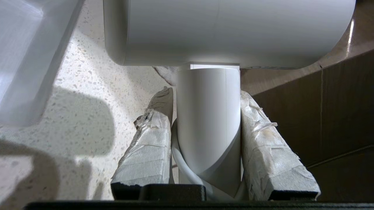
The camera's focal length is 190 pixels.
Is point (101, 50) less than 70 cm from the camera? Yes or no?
Yes

